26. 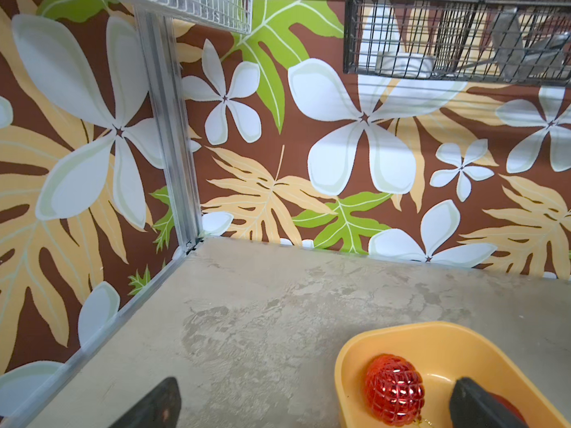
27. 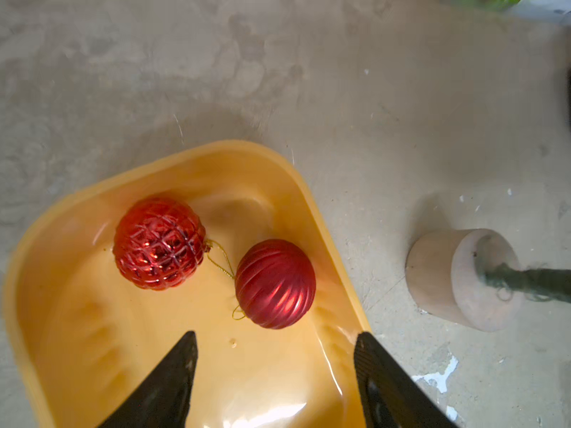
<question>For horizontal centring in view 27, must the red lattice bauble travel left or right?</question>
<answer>right</answer>
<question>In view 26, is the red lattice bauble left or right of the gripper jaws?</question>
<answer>right</answer>
